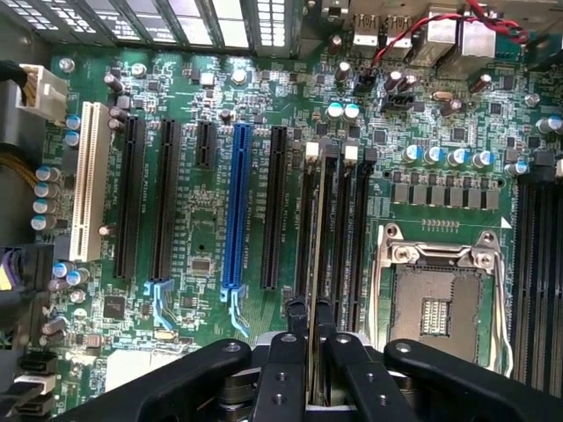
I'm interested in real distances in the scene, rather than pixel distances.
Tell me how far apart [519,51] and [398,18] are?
0.254 feet

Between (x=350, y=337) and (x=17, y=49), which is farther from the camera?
(x=17, y=49)

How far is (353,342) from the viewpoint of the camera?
0.111m

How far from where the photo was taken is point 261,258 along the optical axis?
0.193 metres

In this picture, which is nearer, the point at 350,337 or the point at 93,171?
the point at 350,337

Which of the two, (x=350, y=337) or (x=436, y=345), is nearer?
(x=350, y=337)

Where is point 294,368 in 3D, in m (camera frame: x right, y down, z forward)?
(0.004, 0.041, 0.091)

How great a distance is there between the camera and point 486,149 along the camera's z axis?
0.201 m

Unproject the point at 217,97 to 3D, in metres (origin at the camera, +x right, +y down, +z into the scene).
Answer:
(-0.037, -0.069, 0.202)

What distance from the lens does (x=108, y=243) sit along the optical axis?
0.650ft

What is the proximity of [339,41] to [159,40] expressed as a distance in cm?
10.1

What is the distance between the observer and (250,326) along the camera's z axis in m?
0.198

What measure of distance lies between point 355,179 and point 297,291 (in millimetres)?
72

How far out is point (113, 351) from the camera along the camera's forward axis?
198 mm

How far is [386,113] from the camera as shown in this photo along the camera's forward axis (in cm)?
20.2

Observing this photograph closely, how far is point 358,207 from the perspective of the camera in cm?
19.6

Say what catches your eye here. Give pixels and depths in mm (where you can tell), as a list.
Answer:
- open processor socket (435, 302): 197 mm
- ram (319, 229)

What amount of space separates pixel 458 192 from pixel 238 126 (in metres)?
0.129
